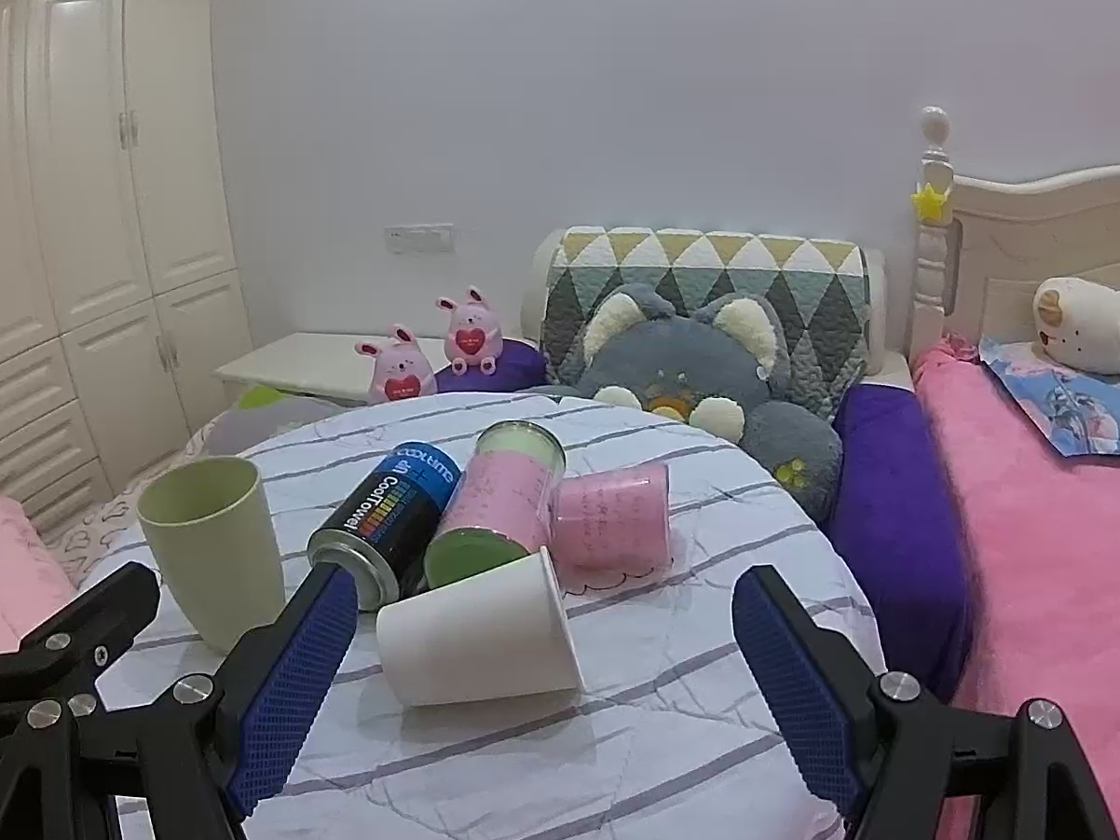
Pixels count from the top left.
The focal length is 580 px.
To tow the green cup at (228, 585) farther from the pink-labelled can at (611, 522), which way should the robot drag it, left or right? left
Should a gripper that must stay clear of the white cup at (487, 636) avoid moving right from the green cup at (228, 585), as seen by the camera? yes
